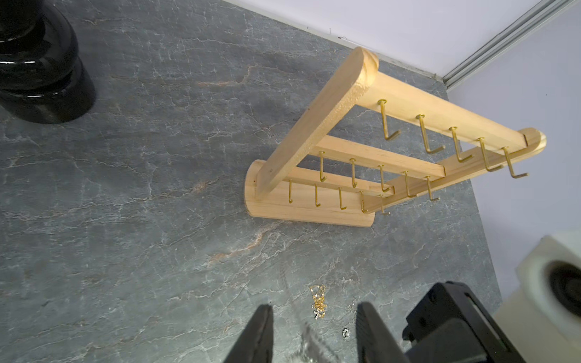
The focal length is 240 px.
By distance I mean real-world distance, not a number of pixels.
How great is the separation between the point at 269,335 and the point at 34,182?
1.193ft

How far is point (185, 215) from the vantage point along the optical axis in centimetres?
34.8

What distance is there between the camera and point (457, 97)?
0.74 metres

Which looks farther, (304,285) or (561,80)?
(561,80)

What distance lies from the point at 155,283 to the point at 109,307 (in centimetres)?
4.8

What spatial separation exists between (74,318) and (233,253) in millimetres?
174

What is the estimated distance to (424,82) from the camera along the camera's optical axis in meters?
0.69

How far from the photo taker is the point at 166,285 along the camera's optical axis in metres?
0.32

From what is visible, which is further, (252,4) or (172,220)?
(252,4)

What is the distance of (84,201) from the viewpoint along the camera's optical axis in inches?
12.36

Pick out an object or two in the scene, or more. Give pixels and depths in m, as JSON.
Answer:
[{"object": "jewelry display stand", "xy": [335, 119], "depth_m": 0.185}]

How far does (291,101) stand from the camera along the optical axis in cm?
47.4

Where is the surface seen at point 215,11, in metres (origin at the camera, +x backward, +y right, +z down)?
(-0.470, -0.141, -0.305)

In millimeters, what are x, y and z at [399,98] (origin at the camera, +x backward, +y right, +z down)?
(-166, 79, -57)

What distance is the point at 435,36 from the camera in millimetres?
614

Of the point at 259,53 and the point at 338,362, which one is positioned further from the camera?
the point at 259,53

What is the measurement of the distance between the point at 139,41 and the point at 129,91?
87 mm

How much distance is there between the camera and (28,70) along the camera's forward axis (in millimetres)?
257
